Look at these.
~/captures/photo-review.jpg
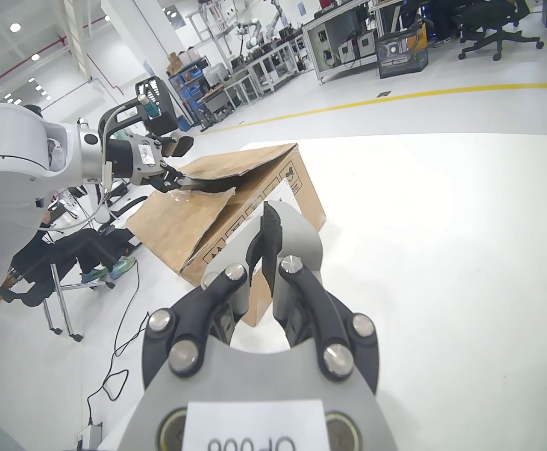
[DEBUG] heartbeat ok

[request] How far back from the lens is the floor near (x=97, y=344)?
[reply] approx. 4.6ft
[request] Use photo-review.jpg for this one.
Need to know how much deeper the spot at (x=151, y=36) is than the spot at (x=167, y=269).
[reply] approx. 9.8ft
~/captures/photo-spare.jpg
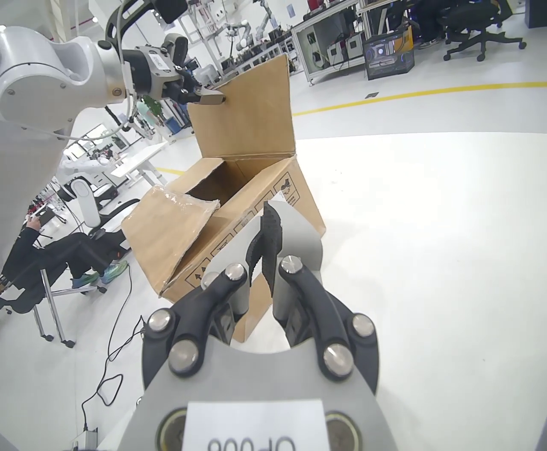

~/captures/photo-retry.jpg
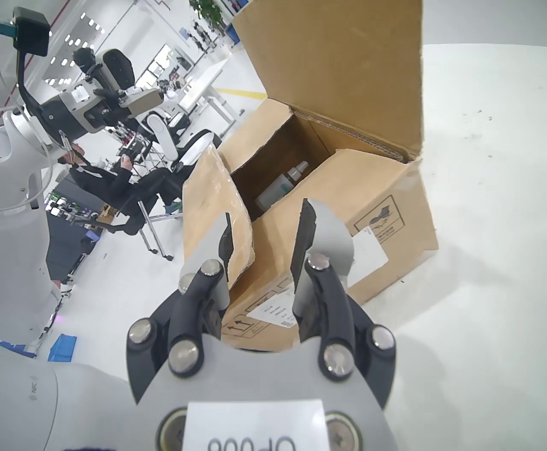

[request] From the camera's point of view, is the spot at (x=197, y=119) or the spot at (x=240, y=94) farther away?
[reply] the spot at (x=197, y=119)
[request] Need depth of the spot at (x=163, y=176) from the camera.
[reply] approx. 6.6ft
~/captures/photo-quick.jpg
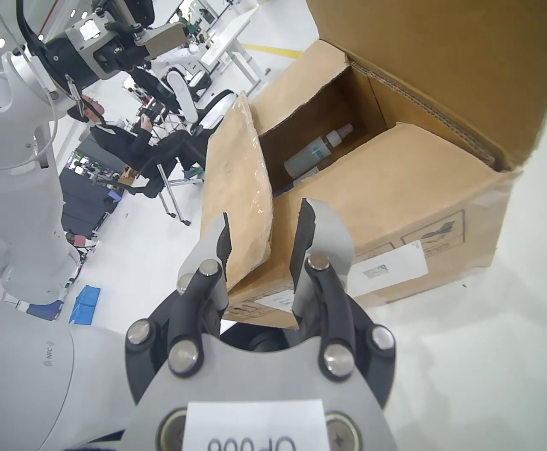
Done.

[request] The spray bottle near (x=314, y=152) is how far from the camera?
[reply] approx. 1.1ft
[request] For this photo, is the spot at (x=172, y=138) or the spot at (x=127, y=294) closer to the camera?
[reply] the spot at (x=172, y=138)
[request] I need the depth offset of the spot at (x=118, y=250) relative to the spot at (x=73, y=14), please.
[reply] approx. -4.7ft
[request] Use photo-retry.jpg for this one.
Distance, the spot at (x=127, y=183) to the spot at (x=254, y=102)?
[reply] approx. 6.1ft
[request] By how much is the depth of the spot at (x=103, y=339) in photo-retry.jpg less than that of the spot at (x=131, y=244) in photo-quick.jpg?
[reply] 2.7ft
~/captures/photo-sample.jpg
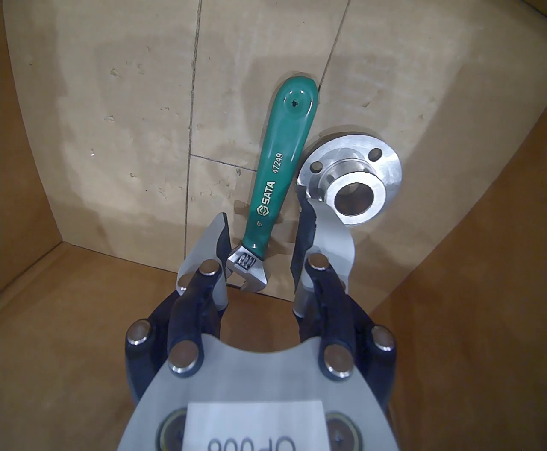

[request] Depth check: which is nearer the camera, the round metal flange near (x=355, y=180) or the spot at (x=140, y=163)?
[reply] the round metal flange near (x=355, y=180)
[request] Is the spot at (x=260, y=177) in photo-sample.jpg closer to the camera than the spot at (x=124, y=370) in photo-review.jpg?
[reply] yes
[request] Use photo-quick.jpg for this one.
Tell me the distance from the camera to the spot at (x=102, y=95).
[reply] approx. 15.6ft
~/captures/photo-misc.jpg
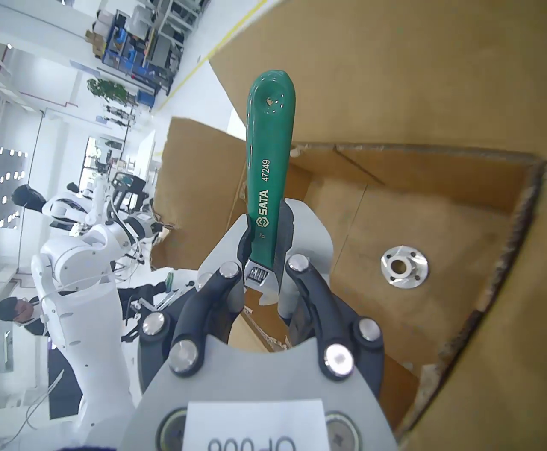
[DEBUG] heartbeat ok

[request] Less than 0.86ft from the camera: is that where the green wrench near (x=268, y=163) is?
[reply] yes
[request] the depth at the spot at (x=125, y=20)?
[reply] approx. 13.5ft
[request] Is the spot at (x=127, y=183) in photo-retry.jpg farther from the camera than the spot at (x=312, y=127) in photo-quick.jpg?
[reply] yes
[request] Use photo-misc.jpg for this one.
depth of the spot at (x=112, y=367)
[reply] approx. 1.1ft
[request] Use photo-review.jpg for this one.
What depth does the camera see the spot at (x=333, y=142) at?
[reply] approx. 1.9ft
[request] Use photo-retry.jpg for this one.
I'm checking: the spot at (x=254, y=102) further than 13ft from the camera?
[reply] no
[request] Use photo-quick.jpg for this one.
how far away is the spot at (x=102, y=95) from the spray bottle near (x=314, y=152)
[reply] approx. 21.6ft
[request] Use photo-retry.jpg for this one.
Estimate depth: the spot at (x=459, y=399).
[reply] approx. 0.5ft
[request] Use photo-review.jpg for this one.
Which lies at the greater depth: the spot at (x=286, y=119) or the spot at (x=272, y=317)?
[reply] the spot at (x=286, y=119)
